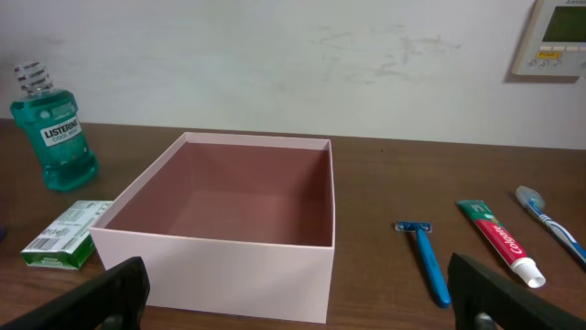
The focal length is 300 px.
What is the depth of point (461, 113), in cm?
58.0
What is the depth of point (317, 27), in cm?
53.2
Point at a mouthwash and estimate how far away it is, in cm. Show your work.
Location: (56, 137)
Edge pixels: (23, 64), (81, 185)
Apparent span = sqrt((81 - 23)^2 + (185 - 64)^2) = 134 px
True span ≈ 17.8 cm
Depth = focal length * true span / apparent span = 300 * 17.8 / 134 = 39.9 cm
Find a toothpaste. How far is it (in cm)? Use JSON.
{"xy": [499, 243], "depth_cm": 32.8}
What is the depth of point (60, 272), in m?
0.304
